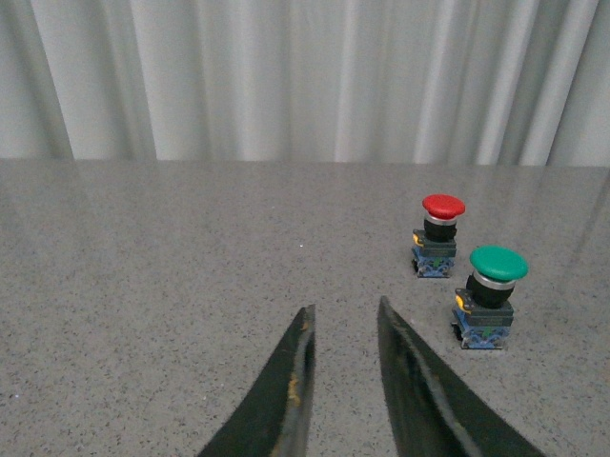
(1) To put the red button at (443,207) at the image centre by sliding the object itself, should it move left or right?
Solution: Left.
(2) If the camera swivels sideways, in which direction, right or left, is the green button at (497,262) lost before it is ever centred?
Solution: Left.
(3) If this photo were rotated 90 degrees counterclockwise, would the green button at (497,262) end up nearer the top or bottom?
Solution: Top.
(4) If the image were cropped to keep only x < width / 2, would the red button at (443,207) be cut out?
Solution: Yes.
